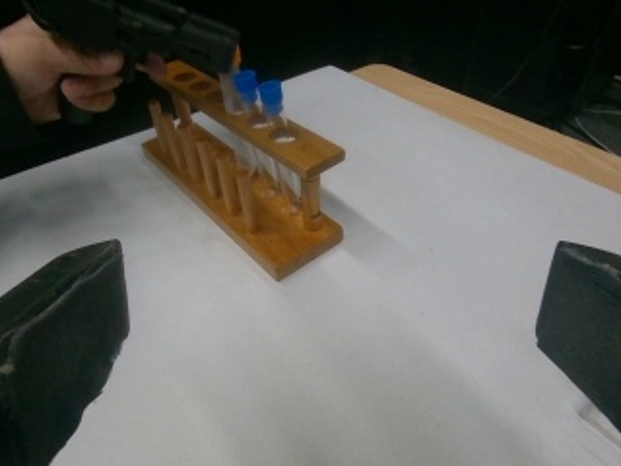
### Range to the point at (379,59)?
1.59 metres

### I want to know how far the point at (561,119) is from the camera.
1.59 metres

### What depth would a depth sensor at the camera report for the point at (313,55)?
1.28 metres

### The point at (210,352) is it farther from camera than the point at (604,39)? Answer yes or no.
no

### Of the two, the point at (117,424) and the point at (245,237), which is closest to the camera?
the point at (117,424)

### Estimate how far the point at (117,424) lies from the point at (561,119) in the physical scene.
1.78 metres

